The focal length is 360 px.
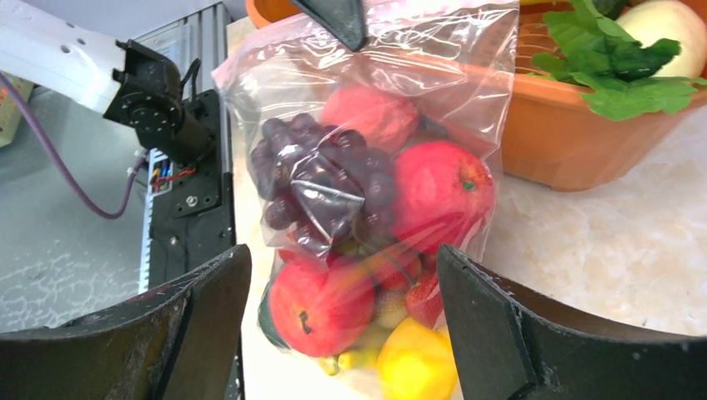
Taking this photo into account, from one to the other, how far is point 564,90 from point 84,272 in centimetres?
56.6

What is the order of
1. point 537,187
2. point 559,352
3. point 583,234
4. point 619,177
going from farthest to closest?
point 537,187
point 583,234
point 619,177
point 559,352

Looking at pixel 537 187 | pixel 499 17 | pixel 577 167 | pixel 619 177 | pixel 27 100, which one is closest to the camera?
pixel 499 17

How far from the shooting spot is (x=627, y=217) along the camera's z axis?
1.049 ft

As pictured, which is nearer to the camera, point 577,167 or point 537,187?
point 577,167

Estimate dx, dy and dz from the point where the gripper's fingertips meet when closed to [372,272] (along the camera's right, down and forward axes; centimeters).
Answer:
(1.6, 2.4, 7.7)

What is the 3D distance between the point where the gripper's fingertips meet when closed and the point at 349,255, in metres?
0.073

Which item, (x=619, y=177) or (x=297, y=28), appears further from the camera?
(x=619, y=177)

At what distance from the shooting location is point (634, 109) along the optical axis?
0.166 meters

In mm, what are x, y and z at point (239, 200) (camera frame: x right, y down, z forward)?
(-143, -3, 452)

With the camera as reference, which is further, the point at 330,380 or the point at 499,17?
the point at 330,380

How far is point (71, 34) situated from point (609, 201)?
52.5 cm

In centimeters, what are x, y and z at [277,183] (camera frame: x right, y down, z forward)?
(-4.7, -1.2, 22.2)

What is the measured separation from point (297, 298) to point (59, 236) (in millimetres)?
477

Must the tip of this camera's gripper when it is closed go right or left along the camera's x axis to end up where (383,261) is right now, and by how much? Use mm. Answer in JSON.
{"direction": "right", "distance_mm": 22}

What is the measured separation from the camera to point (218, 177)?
46.6 centimetres

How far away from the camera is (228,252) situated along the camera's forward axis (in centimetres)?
13.3

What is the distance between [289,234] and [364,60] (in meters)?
0.123

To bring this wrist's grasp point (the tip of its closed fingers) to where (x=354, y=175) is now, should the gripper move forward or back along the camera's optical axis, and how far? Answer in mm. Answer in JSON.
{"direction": "forward", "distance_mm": 67}

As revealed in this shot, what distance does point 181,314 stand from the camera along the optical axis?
3.39 inches

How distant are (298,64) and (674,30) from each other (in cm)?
25.8

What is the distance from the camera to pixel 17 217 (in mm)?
551

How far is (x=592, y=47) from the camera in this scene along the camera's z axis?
203mm

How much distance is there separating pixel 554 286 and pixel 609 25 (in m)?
0.213

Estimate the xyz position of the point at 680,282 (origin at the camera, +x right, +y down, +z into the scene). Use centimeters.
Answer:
(26.6, 6.6, 29.0)

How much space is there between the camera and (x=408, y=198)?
0.714ft

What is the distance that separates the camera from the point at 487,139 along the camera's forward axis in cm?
22.8
